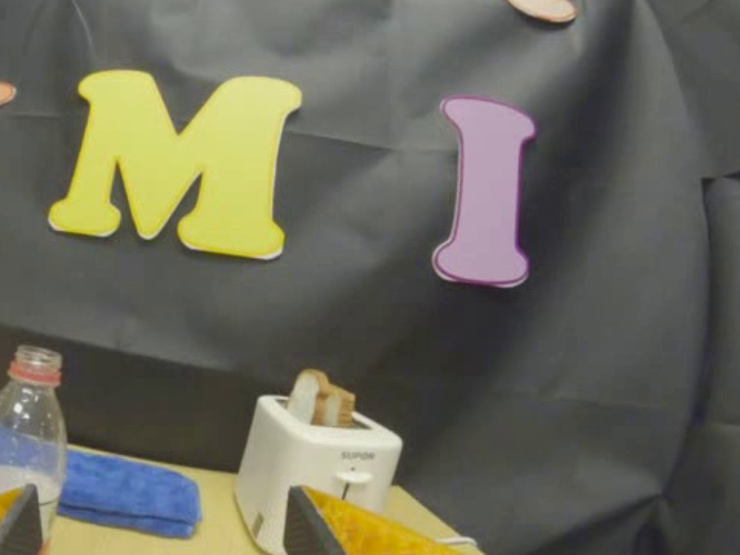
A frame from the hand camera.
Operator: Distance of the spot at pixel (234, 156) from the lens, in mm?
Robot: 655 mm or so.
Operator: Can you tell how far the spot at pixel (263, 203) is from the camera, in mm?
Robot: 652 mm, roughly.
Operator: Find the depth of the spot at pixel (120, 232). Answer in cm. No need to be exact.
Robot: That's 62 cm.
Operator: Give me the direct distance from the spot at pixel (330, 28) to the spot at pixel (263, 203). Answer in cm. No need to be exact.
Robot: About 37 cm apart.
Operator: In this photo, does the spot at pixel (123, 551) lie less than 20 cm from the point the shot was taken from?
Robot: No.
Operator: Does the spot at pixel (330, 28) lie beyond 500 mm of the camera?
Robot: Yes.
